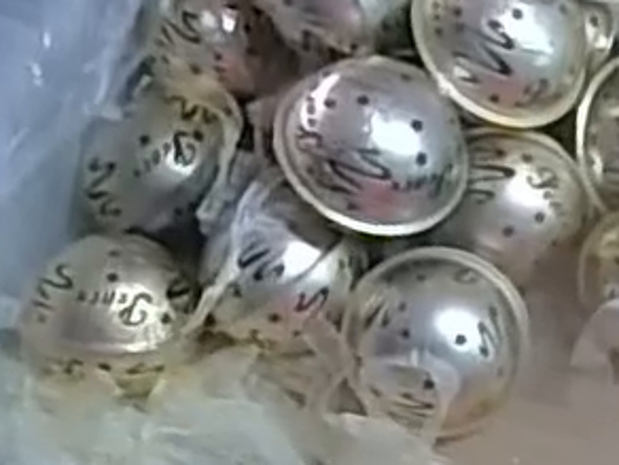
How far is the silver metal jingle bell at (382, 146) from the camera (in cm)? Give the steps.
Edge pixels: (271, 145), (467, 146)
Physical size ≈ 6.1 cm
Apparent size = √((467 - 271)² + (146 - 145)²) = 196 px
Focal length ≈ 1290 px
Depth = focal length × physical size / apparent size = 1290 × 6.1 / 196 = 40.1 cm
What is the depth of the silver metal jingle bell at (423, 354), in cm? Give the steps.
Edge pixels: (439, 246), (441, 439)
Physical size ≈ 6.4 cm
Apparent size = √((441 - 439)² + (439 - 246)²) = 193 px
Depth = focal length × physical size / apparent size = 1290 × 6.4 / 193 = 42.8 cm
